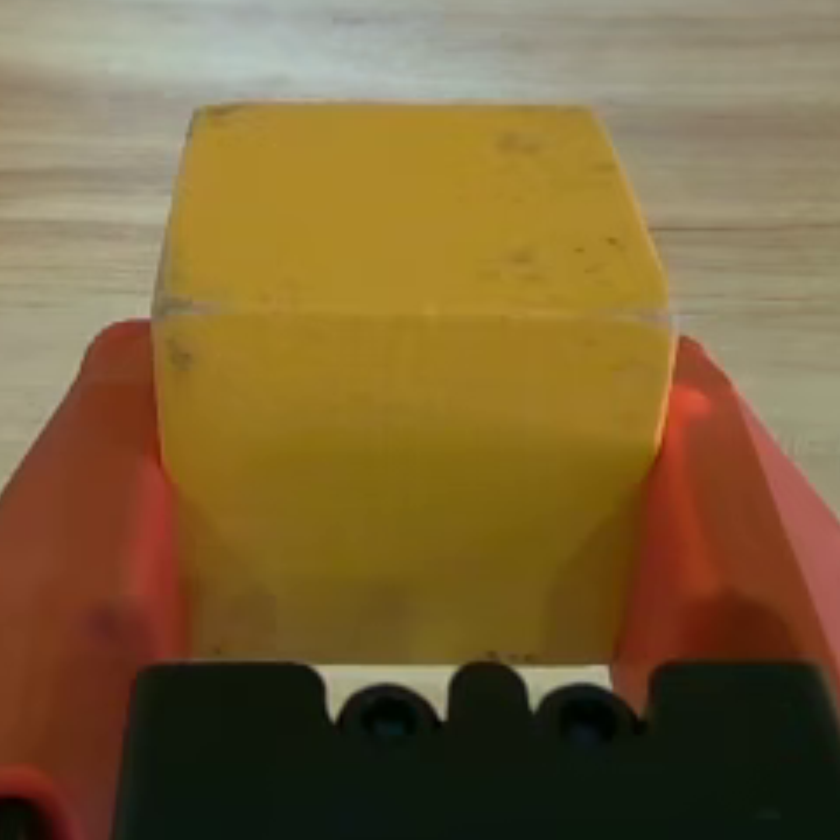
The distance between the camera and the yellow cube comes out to 113 mm.
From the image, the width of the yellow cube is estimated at 43 mm.
